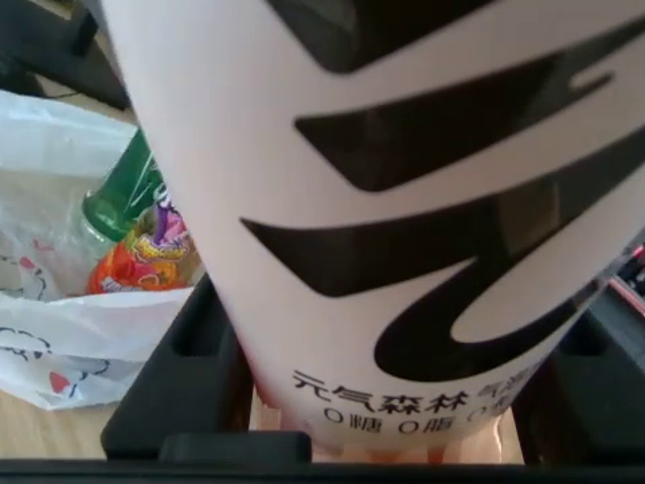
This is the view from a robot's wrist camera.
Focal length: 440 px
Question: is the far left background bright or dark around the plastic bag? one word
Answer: Bright

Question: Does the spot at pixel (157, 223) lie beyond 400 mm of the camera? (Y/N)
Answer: N.

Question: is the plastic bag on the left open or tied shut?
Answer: open, with items inside

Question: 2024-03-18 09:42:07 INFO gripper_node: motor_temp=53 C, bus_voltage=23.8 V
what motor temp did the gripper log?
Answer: 53 C

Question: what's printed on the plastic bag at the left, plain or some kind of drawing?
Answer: cartoon line drawings with red accents

